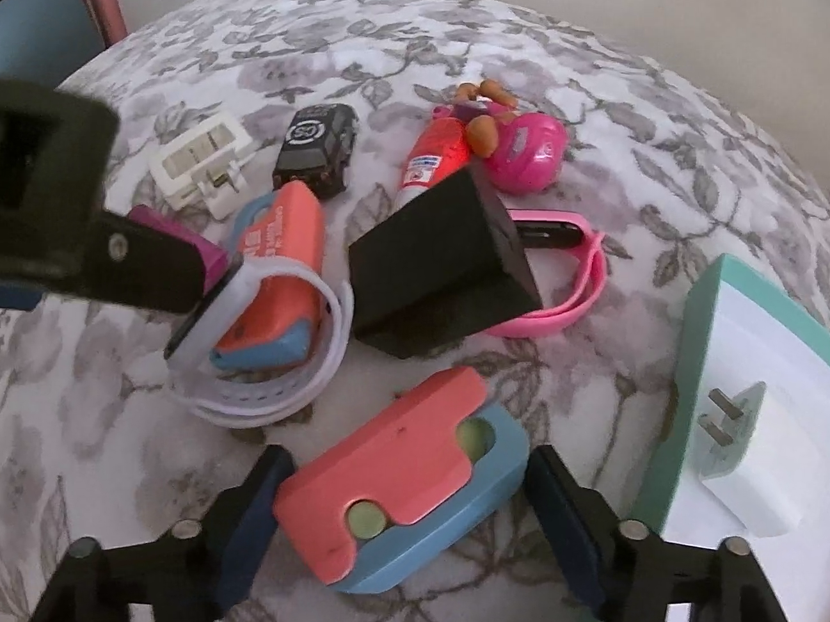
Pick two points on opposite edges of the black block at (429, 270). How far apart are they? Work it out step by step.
Real span ≈ 4.2 cm
Endpoints: (405, 206), (456, 339)
Span in the image = √((456 - 405)² + (339 - 206)²) = 142 px
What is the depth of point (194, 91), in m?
0.221
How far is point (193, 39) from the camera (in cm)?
30.6
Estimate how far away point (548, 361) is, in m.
0.131
